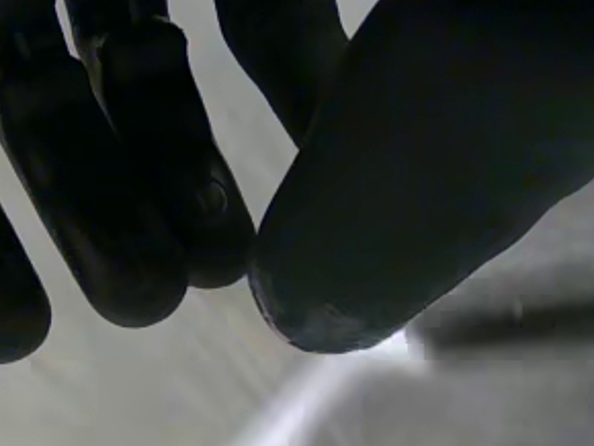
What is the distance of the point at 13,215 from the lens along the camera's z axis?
0.537m

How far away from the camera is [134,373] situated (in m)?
0.561

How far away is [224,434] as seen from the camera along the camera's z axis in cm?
58.6

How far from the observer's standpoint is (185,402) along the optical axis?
57.6cm

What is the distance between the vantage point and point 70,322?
0.545 meters

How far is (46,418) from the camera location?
20.77 inches

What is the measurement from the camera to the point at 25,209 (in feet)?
1.767
